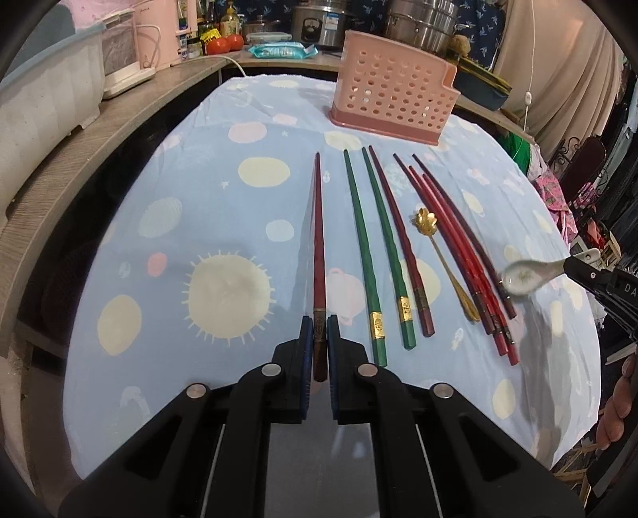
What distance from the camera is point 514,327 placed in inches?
6.97

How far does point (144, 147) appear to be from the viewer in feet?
0.871

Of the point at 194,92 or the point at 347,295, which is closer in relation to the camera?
the point at 347,295

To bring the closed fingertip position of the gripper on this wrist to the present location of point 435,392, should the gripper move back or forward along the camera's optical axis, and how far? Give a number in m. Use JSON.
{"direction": "back", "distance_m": 0.074}

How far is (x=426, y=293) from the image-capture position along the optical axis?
0.608ft

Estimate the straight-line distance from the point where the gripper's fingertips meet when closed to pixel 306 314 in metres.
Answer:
0.034

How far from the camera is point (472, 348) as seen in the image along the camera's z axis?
0.162 m

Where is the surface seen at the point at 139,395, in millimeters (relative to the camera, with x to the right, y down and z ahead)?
(-119, 91, 110)

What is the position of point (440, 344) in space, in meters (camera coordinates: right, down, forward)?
(0.091, 0.065, 0.162)

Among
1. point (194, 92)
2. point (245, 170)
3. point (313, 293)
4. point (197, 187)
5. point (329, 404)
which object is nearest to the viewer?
point (329, 404)

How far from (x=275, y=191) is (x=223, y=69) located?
50.9 centimetres

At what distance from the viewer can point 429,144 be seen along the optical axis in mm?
337

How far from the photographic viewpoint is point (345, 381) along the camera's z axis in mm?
69

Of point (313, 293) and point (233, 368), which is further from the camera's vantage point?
point (313, 293)

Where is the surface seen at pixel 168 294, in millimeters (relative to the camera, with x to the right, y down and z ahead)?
(-110, 26, 153)

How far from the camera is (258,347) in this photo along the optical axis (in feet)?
0.477

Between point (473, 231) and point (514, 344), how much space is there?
133mm

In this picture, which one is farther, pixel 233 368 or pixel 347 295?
pixel 347 295

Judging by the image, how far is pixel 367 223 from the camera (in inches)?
8.55

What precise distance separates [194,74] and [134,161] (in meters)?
0.252

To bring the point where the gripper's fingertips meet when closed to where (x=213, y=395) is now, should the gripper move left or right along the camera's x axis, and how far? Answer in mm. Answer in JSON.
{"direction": "left", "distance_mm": 31}

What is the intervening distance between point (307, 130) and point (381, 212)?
0.527 feet

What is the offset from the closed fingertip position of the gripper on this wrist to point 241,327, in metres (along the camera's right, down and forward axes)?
(-0.051, 0.011, 0.020)

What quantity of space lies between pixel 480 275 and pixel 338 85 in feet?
1.004

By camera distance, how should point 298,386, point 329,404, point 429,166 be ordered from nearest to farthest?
1. point 298,386
2. point 329,404
3. point 429,166

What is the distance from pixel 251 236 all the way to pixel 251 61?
0.638 m

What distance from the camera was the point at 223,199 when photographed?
0.209 metres
